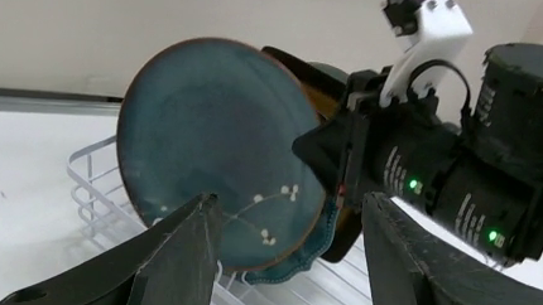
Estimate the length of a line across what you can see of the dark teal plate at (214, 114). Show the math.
Actual size ≈ 21.3 cm
Opposite edges: (217, 39), (223, 266)
Apparent size = √((223 − 217)² + (266 − 39)²) = 227 px
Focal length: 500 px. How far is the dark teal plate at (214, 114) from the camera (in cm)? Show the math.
Distance = focal length × actual size ÷ apparent size = 500 × 21.3 ÷ 227 = 46.9 cm
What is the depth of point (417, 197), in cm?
30.5
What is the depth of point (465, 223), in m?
0.283
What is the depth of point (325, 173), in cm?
39.4
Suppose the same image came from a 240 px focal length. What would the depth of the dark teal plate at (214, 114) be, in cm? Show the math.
Distance = focal length × actual size ÷ apparent size = 240 × 21.3 ÷ 227 = 22.5 cm
